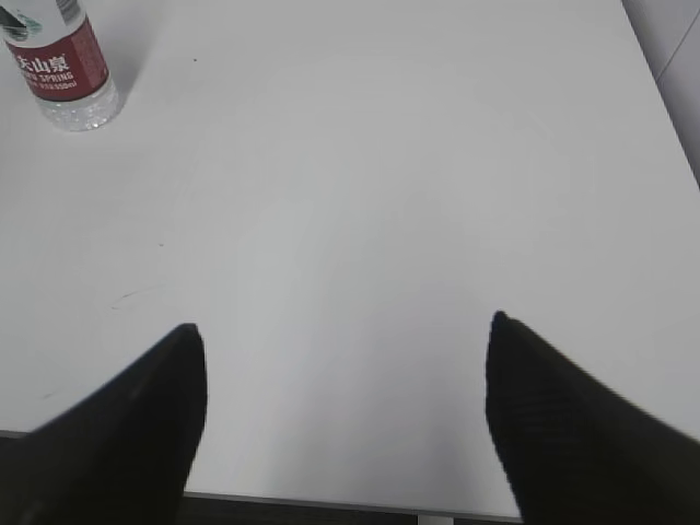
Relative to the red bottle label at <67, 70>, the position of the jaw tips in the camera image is lower.
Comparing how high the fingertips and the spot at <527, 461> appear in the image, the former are higher.
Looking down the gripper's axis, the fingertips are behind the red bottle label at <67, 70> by 32.9 cm.
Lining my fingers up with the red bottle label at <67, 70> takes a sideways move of 20.3 cm to the left.
